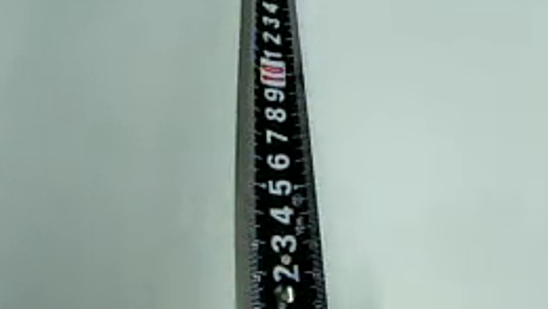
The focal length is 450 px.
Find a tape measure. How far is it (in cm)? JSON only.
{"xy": [288, 301], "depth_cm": 12.4}
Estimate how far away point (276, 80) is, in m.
0.176
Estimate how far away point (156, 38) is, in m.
0.196
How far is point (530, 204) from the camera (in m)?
0.164
